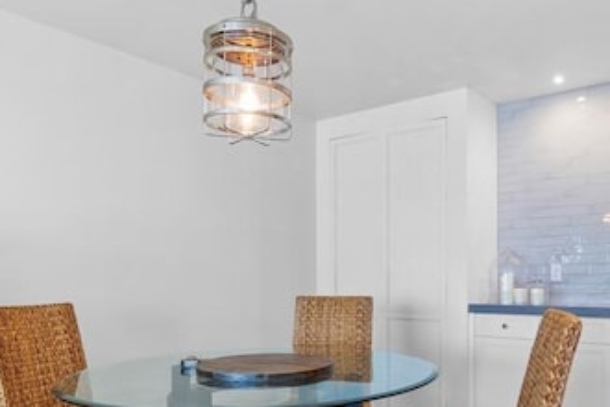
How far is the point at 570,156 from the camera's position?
12.2ft

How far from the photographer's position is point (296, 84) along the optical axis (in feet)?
12.7

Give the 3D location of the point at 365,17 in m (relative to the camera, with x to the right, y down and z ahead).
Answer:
(0.31, -0.90, 2.91)

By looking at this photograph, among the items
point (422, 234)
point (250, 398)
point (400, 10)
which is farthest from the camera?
point (422, 234)

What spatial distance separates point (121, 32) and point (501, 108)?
8.37 ft

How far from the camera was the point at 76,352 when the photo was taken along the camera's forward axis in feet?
8.74

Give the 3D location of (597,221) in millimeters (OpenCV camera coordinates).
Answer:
(1912, 112, 3537)

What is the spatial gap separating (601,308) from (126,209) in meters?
2.77

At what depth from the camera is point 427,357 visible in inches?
149

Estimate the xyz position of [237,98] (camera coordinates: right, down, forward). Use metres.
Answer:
(-0.23, -0.36, 2.13)

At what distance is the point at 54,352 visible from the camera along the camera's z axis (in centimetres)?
257

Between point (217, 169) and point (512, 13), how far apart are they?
2.06m

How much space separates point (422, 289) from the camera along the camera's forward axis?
12.8 feet

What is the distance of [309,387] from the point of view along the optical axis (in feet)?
5.88

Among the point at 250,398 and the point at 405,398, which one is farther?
the point at 405,398

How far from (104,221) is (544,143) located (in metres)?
2.86

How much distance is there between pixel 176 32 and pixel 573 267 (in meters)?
2.79

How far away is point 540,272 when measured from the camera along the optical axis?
375 cm

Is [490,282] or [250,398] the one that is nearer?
[250,398]

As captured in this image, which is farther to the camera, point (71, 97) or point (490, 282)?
point (490, 282)

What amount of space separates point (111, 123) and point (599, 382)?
3.13 meters

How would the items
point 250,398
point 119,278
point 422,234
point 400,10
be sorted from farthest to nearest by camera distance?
point 422,234
point 119,278
point 400,10
point 250,398

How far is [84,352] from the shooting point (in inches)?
113
